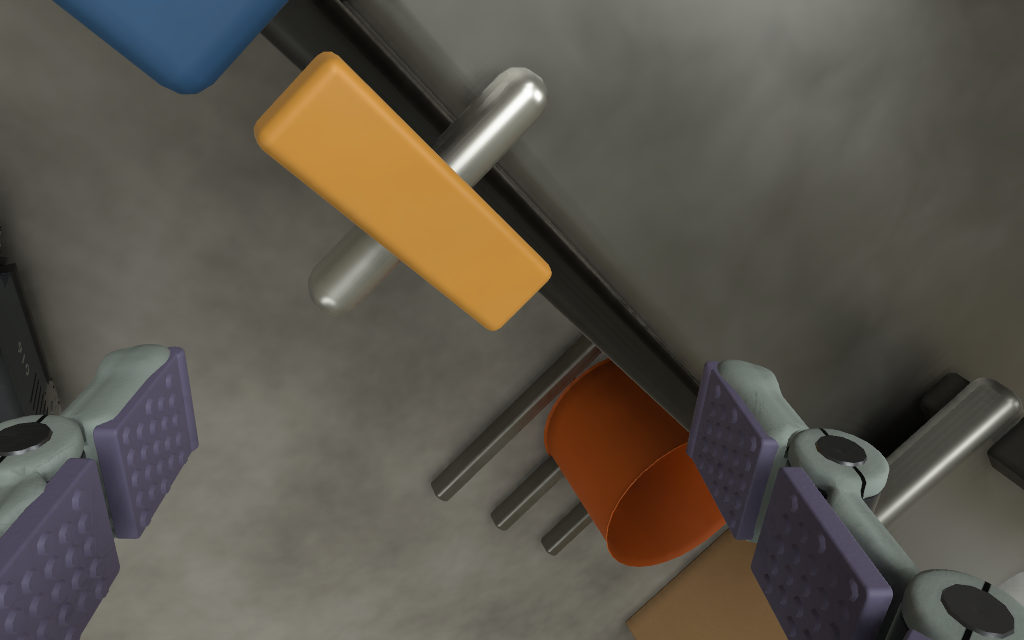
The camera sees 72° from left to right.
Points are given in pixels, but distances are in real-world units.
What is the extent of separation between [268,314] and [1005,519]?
103.2 cm

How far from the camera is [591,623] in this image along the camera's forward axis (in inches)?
86.36

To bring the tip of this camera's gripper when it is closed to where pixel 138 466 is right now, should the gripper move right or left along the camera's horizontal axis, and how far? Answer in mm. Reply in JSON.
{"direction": "left", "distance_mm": 49}

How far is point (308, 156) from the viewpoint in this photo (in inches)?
5.59

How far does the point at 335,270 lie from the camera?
214 millimetres

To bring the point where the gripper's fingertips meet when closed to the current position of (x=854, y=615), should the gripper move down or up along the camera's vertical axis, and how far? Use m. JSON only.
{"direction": "down", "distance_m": 0.021}

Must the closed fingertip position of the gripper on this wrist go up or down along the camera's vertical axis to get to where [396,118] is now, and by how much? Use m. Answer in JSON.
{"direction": "up", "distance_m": 0.060}

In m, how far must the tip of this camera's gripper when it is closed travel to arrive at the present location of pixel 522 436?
1.483

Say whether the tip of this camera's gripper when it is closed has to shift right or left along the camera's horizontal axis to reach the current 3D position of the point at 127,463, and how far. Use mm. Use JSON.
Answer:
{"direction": "left", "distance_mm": 49}

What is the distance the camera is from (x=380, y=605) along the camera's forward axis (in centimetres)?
171.2

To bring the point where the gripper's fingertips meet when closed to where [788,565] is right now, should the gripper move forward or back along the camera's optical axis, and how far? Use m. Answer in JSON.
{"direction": "back", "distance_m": 0.032}

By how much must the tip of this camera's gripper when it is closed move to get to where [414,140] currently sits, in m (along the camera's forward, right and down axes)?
(0.012, -0.009, -0.056)

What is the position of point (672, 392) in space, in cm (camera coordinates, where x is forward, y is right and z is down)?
(47.3, 10.9, 4.9)

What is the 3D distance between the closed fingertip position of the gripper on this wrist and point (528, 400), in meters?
1.367

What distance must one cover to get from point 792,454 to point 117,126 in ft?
3.429

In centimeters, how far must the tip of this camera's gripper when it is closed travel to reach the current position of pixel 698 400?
5.0

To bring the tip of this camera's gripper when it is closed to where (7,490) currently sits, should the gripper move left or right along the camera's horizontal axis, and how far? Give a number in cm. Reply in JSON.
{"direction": "left", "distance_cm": 5.6}

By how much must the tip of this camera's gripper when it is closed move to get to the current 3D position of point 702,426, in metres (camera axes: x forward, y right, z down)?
(0.003, 0.051, 0.004)

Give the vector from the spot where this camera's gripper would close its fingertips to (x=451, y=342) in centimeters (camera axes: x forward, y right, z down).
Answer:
(123.2, -10.7, 2.7)

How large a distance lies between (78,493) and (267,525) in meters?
1.453
